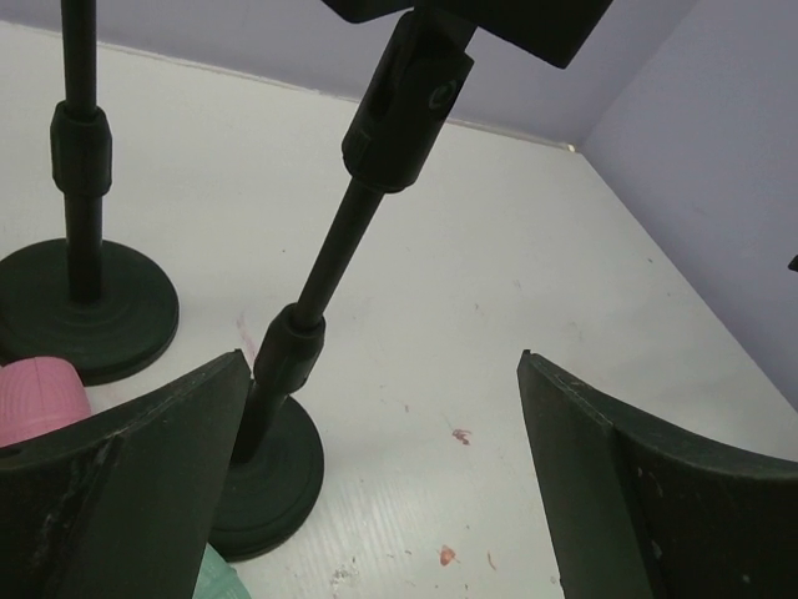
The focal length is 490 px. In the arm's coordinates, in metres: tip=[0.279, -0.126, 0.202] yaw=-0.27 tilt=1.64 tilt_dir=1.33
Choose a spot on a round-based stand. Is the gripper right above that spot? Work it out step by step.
Round-based stand: at (269, 493)
Spot straight below the gripper: (255, 547)
Error right in the image ≈ 0.001 m
Error up in the image ≈ 0.027 m
Image right, in the arm's axes = (cos(yaw), sin(yaw)) = (cos(-0.27), sin(-0.27)) = (0.964, -0.267)
Image up, in the arm's axes = (-sin(yaw), cos(yaw)) = (0.267, 0.964)
Move = error right × image right + error up × image up = 0.001 × (0.964, -0.267) + 0.027 × (0.267, 0.964) = (0.008, 0.026) m
New position = tip + move = (0.279, -0.126) + (0.008, 0.026) = (0.287, -0.100) m
Length of the move = √(0.008² + 0.026²) = 0.027 m
Lined up (within 0.02 m)? 0.027 ≥ 0.02, so no
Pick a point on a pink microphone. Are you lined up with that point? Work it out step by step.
Pink microphone: at (43, 393)
Spot straight below the gripper: (255, 547)
Error right in the image ≈ -0.122 m
Error up in the image ≈ 0.045 m
Image right, in the arm's axes = (cos(yaw), sin(yaw)) = (cos(-0.27), sin(-0.27)) = (0.964, -0.267)
Image up, in the arm's axes = (-sin(yaw), cos(yaw)) = (0.267, 0.964)
Move = error right × image right + error up × image up = -0.122 × (0.964, -0.267) + 0.045 × (0.267, 0.964) = (-0.106, 0.076) m
New position = tip + move = (0.279, -0.126) + (-0.106, 0.076) = (0.173, -0.050) m
Length of the move = √((-0.106)² + 0.076²) = 0.130 m
Lined up (within 0.02 m)? 0.130 ≥ 0.02, so no
